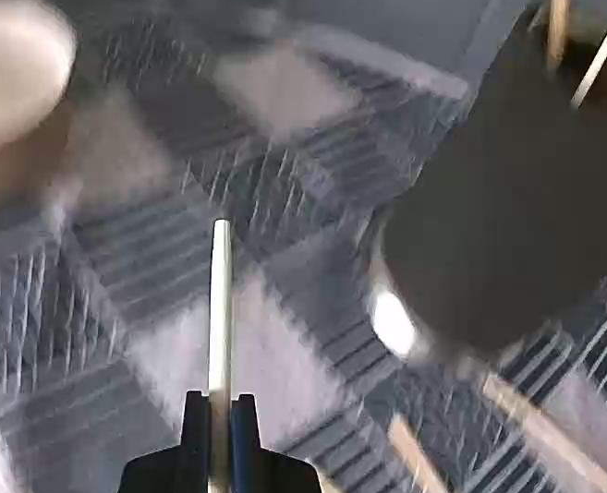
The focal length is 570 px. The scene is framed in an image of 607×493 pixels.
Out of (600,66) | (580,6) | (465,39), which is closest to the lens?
(600,66)

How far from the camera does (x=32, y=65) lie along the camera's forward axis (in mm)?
252

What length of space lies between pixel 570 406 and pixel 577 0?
28.0 cm

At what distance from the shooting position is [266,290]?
0.288 m

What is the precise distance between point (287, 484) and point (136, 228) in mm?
218

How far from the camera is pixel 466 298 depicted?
10.38 inches

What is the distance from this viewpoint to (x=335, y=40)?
0.424m

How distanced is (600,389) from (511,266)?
0.158m

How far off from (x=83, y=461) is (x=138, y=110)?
21.1 cm

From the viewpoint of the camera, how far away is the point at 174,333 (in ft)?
0.846

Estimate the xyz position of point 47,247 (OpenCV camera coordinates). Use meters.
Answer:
(-0.125, 0.000, 0.260)

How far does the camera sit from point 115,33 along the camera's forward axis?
366mm

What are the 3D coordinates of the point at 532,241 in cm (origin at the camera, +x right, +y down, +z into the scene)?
(9.6, -0.3, 22.4)

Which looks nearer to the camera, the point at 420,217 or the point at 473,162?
the point at 473,162

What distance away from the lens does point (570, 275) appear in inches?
9.05

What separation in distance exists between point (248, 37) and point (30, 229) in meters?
0.227

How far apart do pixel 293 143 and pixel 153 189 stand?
3.84 inches

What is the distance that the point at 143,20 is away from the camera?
38.2 cm

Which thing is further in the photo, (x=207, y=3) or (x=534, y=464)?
(x=207, y=3)

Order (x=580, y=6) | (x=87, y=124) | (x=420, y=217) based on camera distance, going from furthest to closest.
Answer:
(x=580, y=6) → (x=87, y=124) → (x=420, y=217)

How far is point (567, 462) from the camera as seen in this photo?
0.941 feet

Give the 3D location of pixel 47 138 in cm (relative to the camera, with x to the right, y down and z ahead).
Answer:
(-11.8, -5.2, 24.3)

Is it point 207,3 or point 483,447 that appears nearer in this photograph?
point 483,447
